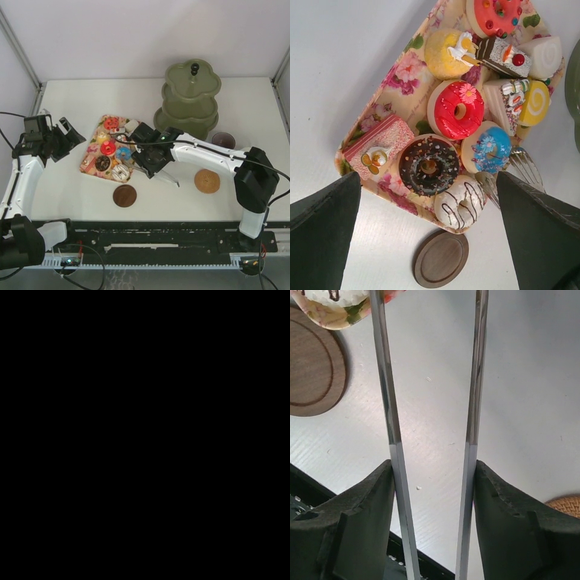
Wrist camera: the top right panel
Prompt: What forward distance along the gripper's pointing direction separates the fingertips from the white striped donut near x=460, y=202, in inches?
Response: In the gripper's forward direction, the gap from the tips to the white striped donut near x=460, y=202 measures 2.7 in.

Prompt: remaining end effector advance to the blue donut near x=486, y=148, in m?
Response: Along the gripper's pointing direction, the blue donut near x=486, y=148 lies ahead of the fingertips by 0.114 m.

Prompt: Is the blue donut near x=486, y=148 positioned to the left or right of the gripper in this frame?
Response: In the photo, the blue donut near x=486, y=148 is found to the right of the gripper.

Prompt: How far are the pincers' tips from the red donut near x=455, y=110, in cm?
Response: Measured from the fingertips, the red donut near x=455, y=110 is 15.7 cm away.

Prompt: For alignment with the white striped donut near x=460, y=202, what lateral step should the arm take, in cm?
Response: The side-to-side move that centers the gripper on the white striped donut near x=460, y=202 is 3.8 cm right.

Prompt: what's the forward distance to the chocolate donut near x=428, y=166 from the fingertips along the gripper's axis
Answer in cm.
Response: The approach depth from the fingertips to the chocolate donut near x=428, y=166 is about 8.0 cm.

